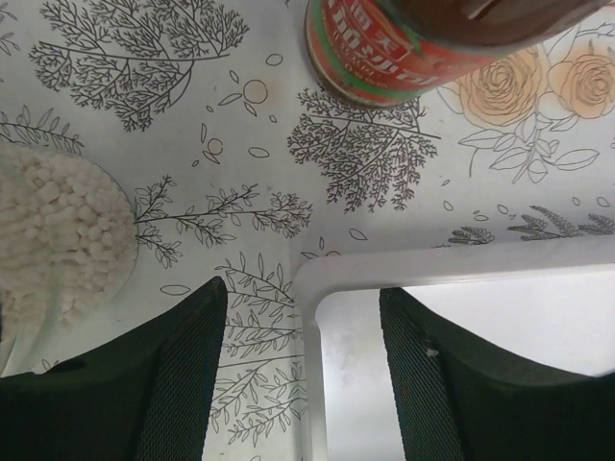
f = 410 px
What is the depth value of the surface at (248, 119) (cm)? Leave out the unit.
15.7

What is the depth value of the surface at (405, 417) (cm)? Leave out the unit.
11.2

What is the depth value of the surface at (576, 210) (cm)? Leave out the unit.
17.8

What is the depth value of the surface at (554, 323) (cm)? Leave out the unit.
18.1

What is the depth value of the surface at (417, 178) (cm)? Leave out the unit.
16.8

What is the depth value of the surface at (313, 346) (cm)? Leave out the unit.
17.2

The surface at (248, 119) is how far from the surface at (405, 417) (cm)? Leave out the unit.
11.5

